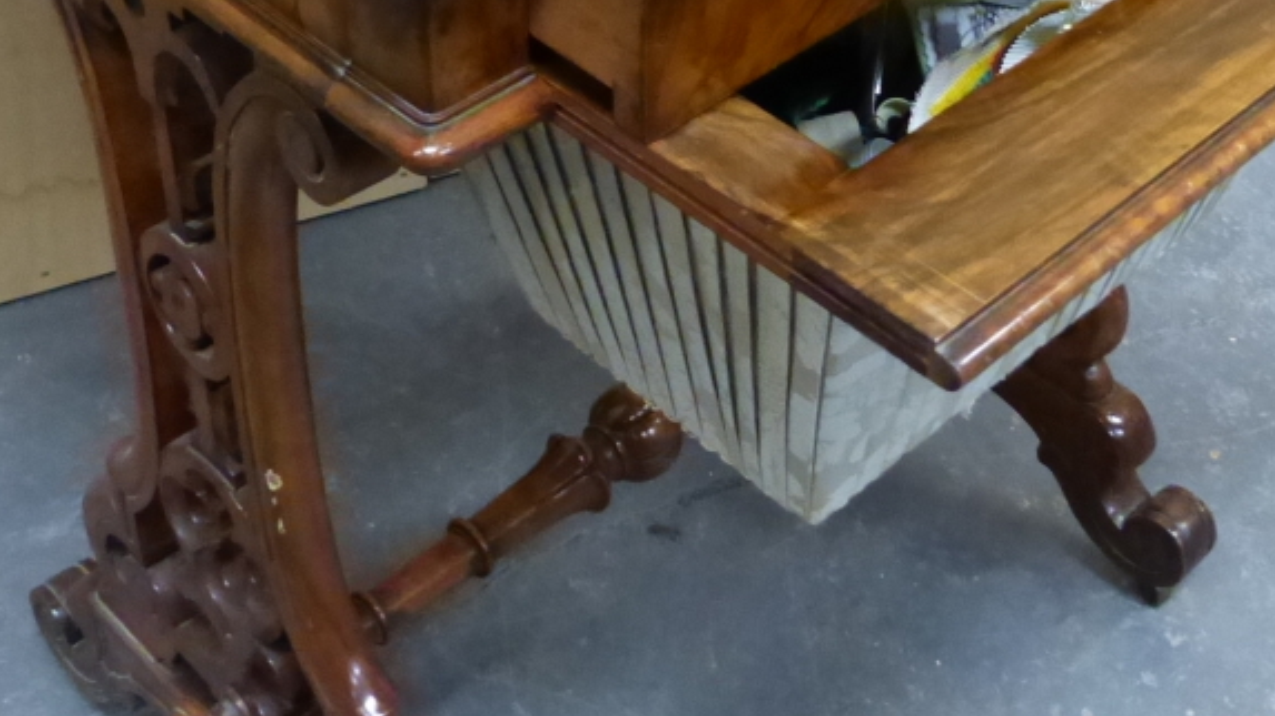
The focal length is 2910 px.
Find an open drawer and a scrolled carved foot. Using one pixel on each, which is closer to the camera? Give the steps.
Open drawer: pixel (1158, 63), depth ≈ 116.7 cm
Scrolled carved foot: pixel (1109, 454), depth ≈ 177.1 cm
Comparison: 116.7 < 177.1
Answer: open drawer
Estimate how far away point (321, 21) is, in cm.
115.9
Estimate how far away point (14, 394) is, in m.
1.94
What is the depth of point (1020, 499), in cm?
189.2
